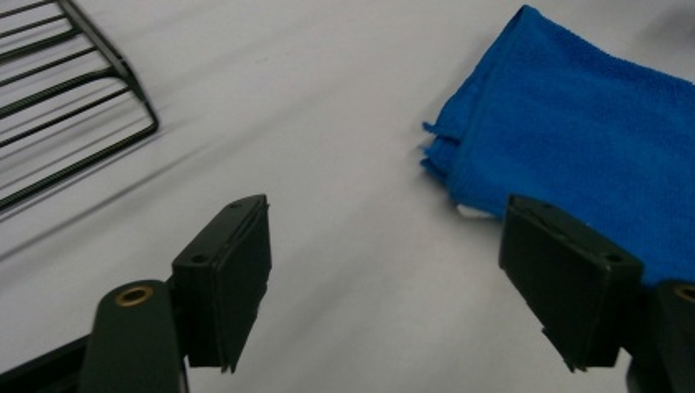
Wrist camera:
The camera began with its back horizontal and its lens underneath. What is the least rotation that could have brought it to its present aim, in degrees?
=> 31
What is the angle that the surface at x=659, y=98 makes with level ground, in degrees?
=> 7
